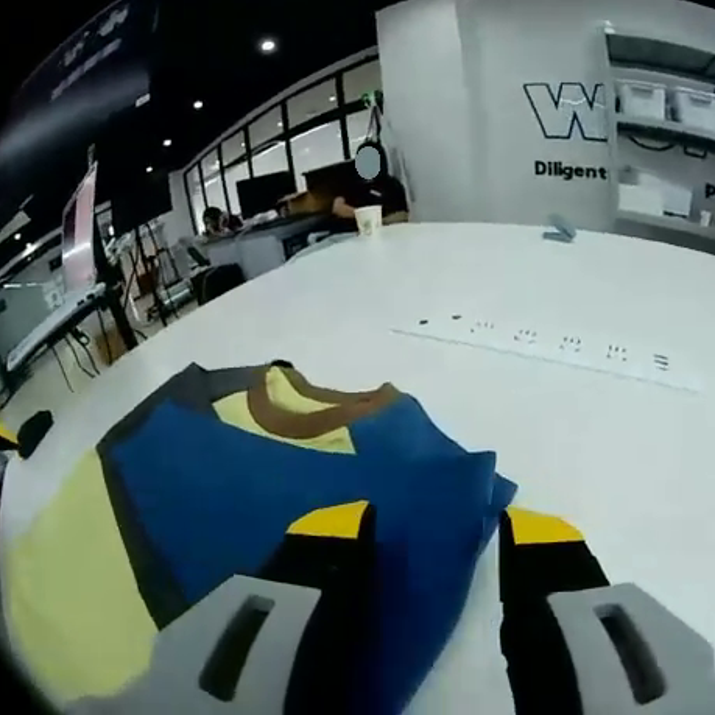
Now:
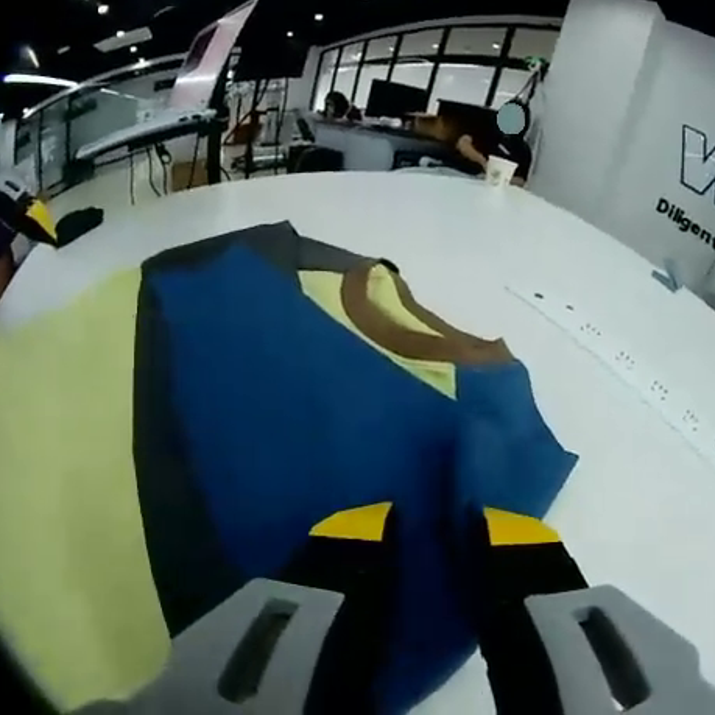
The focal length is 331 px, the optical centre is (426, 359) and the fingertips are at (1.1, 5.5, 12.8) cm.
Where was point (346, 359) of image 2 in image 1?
[267, 460]
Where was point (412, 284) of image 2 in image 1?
[304, 371]
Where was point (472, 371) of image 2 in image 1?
[366, 424]
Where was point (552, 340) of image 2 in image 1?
[444, 356]
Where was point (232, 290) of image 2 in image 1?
[169, 442]
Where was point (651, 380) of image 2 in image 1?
[560, 339]
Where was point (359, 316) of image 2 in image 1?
[267, 421]
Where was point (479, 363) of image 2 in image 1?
[370, 415]
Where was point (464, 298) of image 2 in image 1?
[354, 360]
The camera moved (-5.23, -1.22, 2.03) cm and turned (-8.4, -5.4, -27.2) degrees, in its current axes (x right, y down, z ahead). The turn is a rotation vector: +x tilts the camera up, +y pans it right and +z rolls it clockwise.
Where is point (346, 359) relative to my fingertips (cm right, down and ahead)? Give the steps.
Same point in image 1: (267, 460)
Lens distortion: too large to triangulate
Depth ≈ 17.7 cm
Right of the camera = (x − centre x) × depth / focal length = (346 − 426) × 17.7 / 331 = -4.3 cm
Down from the camera = (y − centre y) × depth / focal length = (359 − 359) × 17.7 / 331 = 0.0 cm
From the fingertips = (right, down, depth) − fingertips = (-4.3, 0.0, 17.7) − (1.1, 5.5, 12.8) = (-5.4, -5.5, 4.9) cm
Between the fingers? no
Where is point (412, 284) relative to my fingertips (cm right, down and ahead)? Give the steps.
Same point in image 1: (304, 371)
Lens distortion: too large to triangulate
Depth ≈ 26.9 cm
Right of the camera = (x − centre x) × depth / focal length = (412 − 426) × 26.9 / 331 = -1.1 cm
Down from the camera = (y − centre y) × depth / focal length = (284 − 359) × 26.9 / 331 = -6.1 cm
From the fingertips = (right, down, depth) − fingertips = (-1.1, -6.1, 26.9) − (1.1, 5.5, 12.8) = (-2.2, -11.6, 14.1) cm
Between the fingers? no
